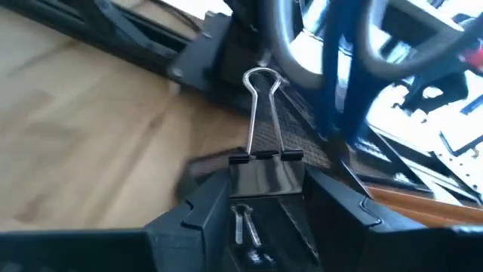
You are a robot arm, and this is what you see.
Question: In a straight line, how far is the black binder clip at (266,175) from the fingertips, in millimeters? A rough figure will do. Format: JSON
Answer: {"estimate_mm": 5}

